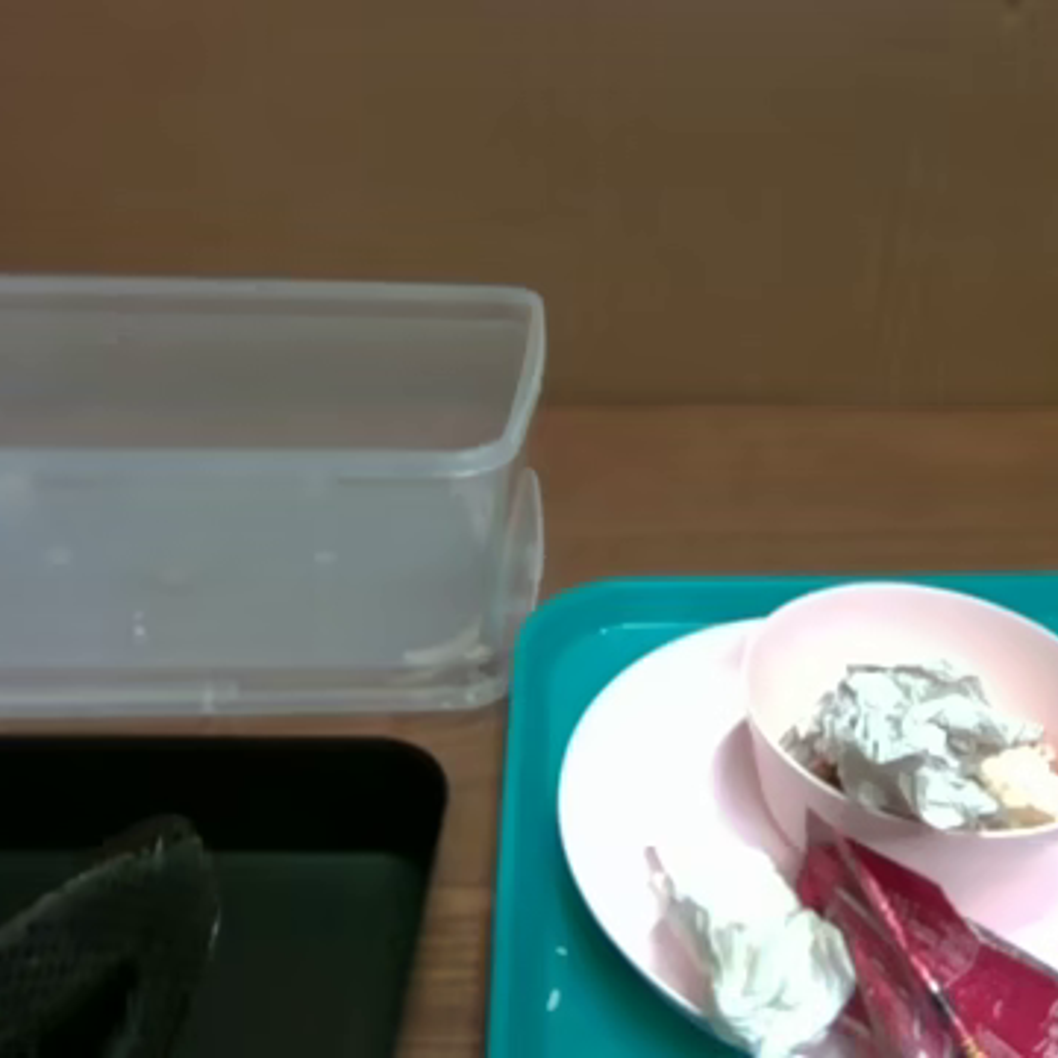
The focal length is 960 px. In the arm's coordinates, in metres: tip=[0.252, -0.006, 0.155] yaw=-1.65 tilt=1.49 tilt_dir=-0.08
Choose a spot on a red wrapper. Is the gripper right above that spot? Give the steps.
Red wrapper: at (956, 997)
Spot straight below the gripper: below the image
Gap right in the image ≈ 0.079 m
Gap up in the image ≈ 0.078 m
Image right, in the arm's axes = (cos(yaw), sin(yaw)) = (cos(-1.65), sin(-1.65)) = (-0.079, -0.997)
Image up, in the arm's axes = (-sin(yaw), cos(yaw)) = (0.997, -0.079)
Move = gap right × image right + gap up × image up = 0.079 × (-0.079, -0.997) + 0.078 × (0.997, -0.079) = (0.072, -0.085) m
Target = tip + move = (0.252, -0.006) + (0.072, -0.085) = (0.324, -0.091) m
Distance to move = √(0.072² + (-0.085)²) = 0.111 m
Lined up (within 0.02 m)? 0.111 ≥ 0.02, so no
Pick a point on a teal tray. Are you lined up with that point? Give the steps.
Teal tray: at (571, 1003)
Spot straight below the gripper: below the image
Gap right in the image ≈ -0.015 m
Gap up in the image ≈ 0.093 m
Image right, in the arm's axes = (cos(yaw), sin(yaw)) = (cos(-1.65), sin(-1.65)) = (-0.079, -0.997)
Image up, in the arm's axes = (-sin(yaw), cos(yaw)) = (0.997, -0.079)
Move = gap right × image right + gap up × image up = -0.015 × (-0.079, -0.997) + 0.093 × (0.997, -0.079) = (0.094, 0.008) m
Target = tip + move = (0.252, -0.006) + (0.094, 0.008) = (0.346, 0.002) m
Distance to move = √(0.094² + 0.008²) = 0.094 m
Lined up (within 0.02 m)? 0.094 ≥ 0.02, so no
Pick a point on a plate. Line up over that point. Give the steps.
Plate: at (656, 789)
Spot straight below the gripper: below the image
Gap right in the image ≈ 0.006 m
Gap up in the image ≈ 0.166 m
Image right, in the arm's axes = (cos(yaw), sin(yaw)) = (cos(-1.65), sin(-1.65)) = (-0.079, -0.997)
Image up, in the arm's axes = (-sin(yaw), cos(yaw)) = (0.997, -0.079)
Move = gap right × image right + gap up × image up = 0.006 × (-0.079, -0.997) + 0.166 × (0.997, -0.079) = (0.165, -0.019) m
Target = tip + move = (0.252, -0.006) + (0.165, -0.019) = (0.417, -0.025) m
Distance to move = √(0.165² + (-0.019)²) = 0.166 m
Already lined up (within 0.02 m)? 0.166 ≥ 0.02, so no
